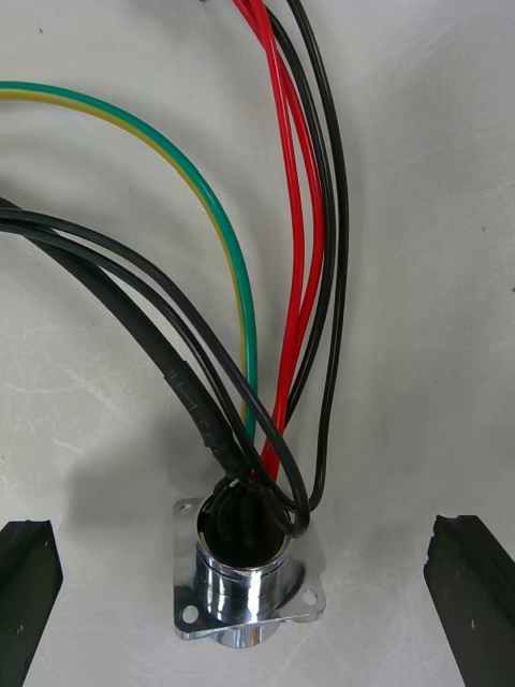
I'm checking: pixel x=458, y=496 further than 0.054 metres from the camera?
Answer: Yes
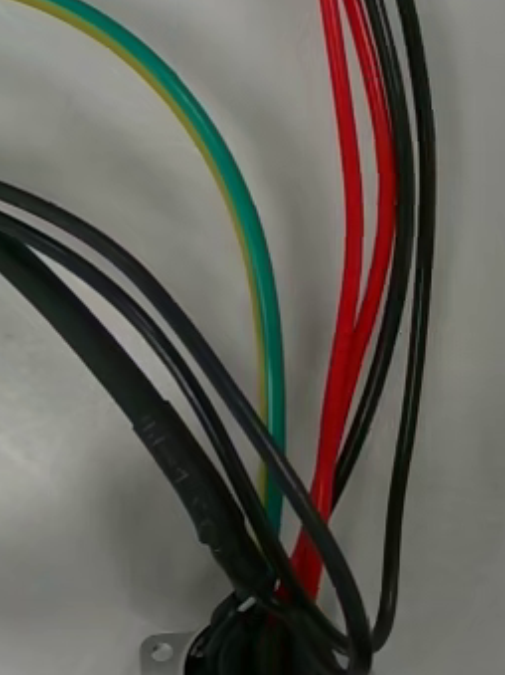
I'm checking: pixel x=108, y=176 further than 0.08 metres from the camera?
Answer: Yes
